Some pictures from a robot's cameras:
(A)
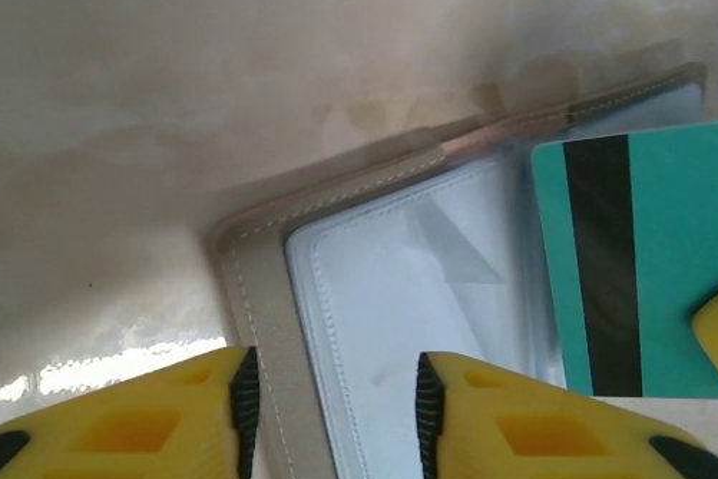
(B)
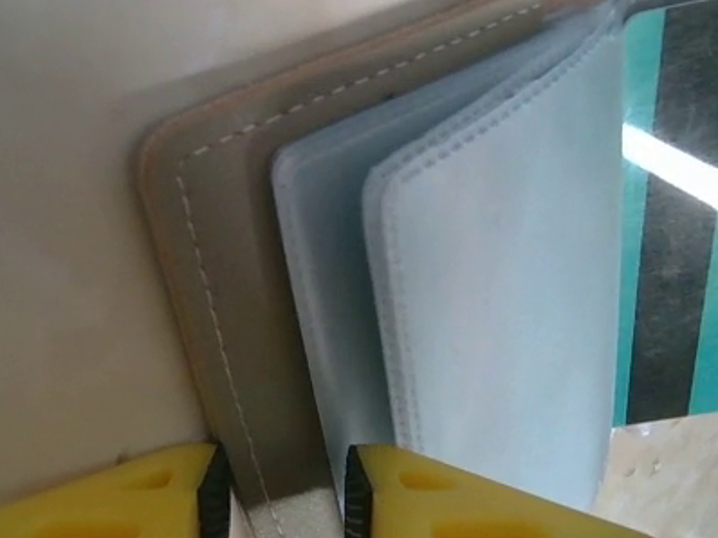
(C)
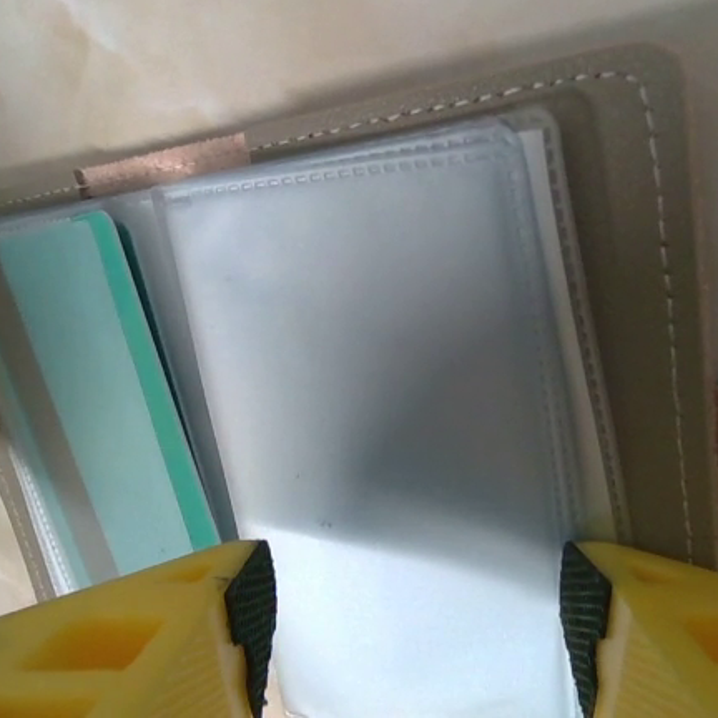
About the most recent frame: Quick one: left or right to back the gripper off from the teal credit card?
right
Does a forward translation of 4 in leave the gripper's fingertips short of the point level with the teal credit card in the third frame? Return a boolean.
false
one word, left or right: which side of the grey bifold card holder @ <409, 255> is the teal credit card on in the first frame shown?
right
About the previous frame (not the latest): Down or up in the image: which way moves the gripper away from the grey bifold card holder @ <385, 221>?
down
